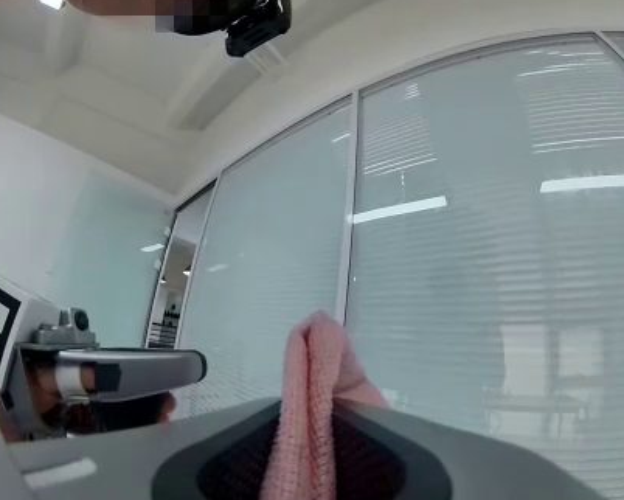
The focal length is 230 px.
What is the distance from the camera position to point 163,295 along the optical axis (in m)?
2.10

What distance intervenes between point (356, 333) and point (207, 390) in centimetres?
84.3

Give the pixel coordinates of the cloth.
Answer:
[301, 451]

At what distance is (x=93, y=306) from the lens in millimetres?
1632

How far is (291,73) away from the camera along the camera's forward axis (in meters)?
1.70

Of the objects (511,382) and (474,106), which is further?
(474,106)

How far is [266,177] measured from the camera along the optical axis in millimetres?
1276

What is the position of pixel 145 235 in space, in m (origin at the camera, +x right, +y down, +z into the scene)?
(-1.715, -0.190, 2.134)

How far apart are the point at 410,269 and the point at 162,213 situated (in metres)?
2.59

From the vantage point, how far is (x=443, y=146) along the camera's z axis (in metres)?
0.67

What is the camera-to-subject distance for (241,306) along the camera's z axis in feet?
3.29

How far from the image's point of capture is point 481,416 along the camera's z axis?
1.159 ft

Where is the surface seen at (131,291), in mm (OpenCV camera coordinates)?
(-1763, 359, 1925)

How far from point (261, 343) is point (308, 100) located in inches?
53.97

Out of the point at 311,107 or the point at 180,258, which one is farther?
the point at 180,258

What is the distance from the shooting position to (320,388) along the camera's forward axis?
8.8 cm

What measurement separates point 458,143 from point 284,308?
0.80 meters

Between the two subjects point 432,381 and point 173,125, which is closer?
point 432,381
